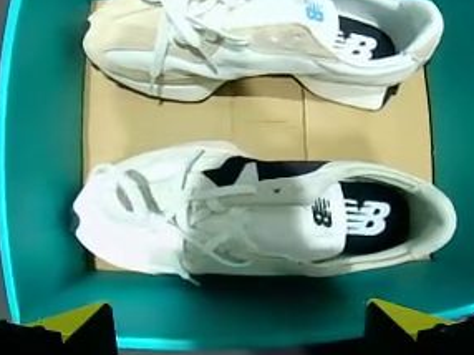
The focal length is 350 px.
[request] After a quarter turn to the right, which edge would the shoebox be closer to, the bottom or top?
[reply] top
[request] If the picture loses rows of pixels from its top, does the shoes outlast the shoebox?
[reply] yes
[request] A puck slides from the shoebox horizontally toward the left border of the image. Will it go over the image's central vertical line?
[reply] no
